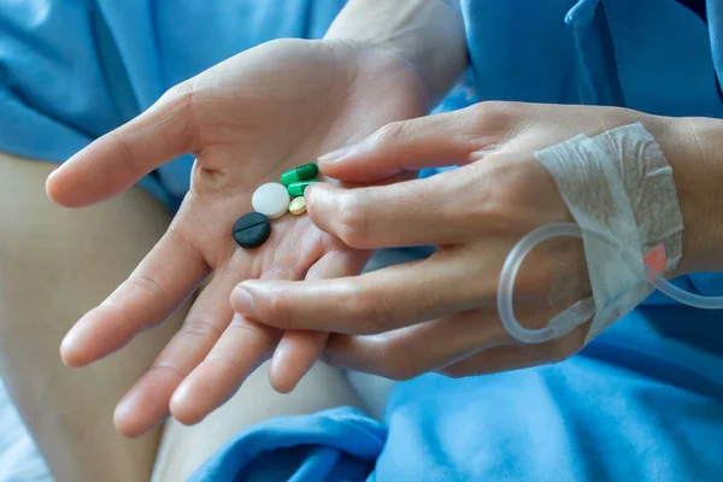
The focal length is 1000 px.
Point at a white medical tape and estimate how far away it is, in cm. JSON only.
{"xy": [619, 211], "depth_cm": 41.3}
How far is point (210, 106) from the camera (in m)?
0.490
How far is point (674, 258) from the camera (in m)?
0.434
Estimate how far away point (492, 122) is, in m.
0.432
